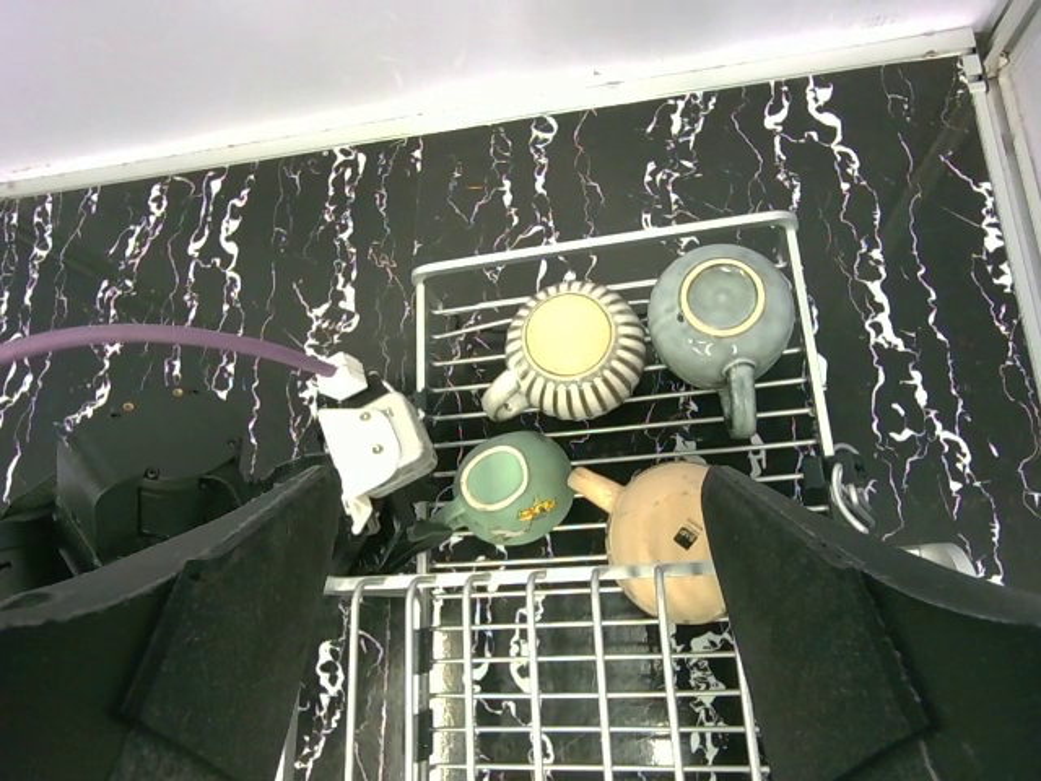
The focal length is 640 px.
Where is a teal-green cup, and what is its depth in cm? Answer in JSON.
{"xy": [509, 487], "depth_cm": 43.0}
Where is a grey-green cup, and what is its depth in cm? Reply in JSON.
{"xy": [719, 309], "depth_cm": 40.8}
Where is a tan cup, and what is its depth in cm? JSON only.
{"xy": [667, 529], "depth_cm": 37.9}
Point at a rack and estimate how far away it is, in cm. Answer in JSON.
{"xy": [651, 685], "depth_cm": 47.9}
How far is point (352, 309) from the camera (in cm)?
62.6
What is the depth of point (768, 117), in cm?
58.2
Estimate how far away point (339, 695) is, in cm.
52.9
